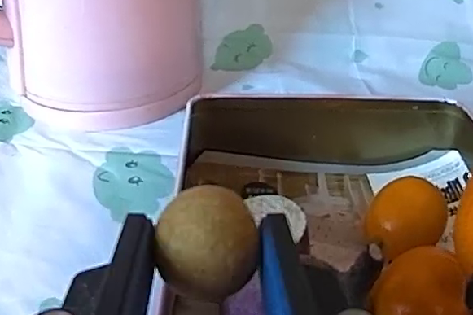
<question>How wide is the small brown-yellow fruit seen at (208,242), for grasping purposes?</question>
<answer>2.2 cm</answer>
<question>the depth at the pink kettle?</question>
<answer>29.6 cm</answer>
